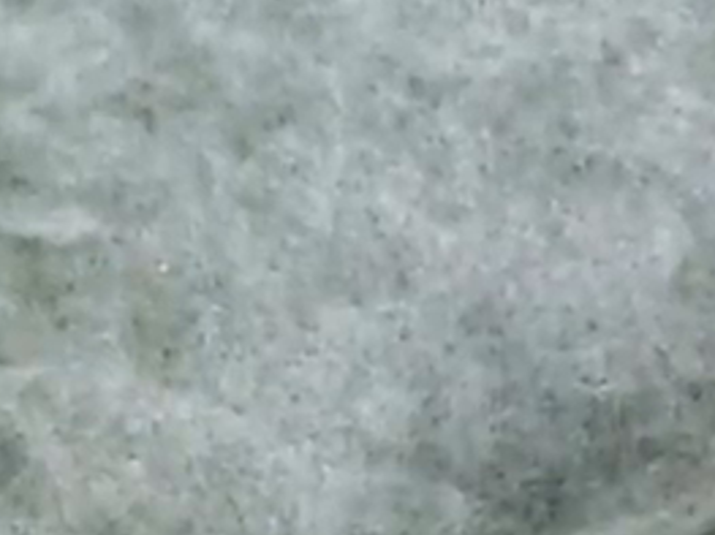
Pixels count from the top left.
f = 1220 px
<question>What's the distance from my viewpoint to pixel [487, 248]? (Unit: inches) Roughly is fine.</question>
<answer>6 in.</answer>
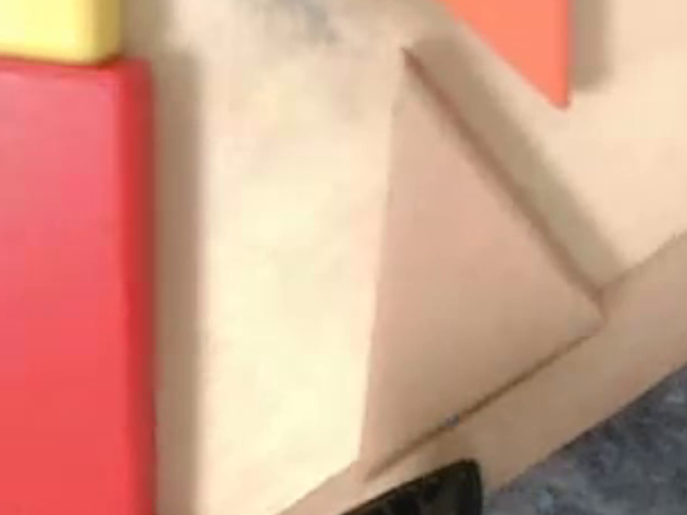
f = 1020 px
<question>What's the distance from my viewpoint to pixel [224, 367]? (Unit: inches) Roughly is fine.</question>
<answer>5 in.</answer>
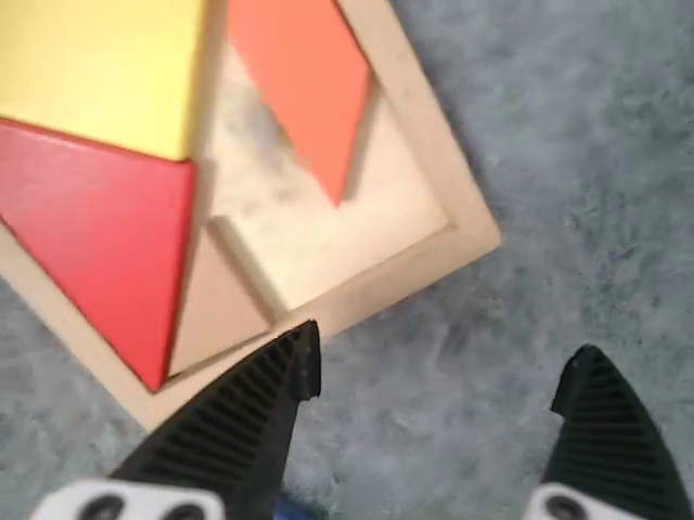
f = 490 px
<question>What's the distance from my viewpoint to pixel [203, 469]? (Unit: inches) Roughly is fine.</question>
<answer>3 in.</answer>
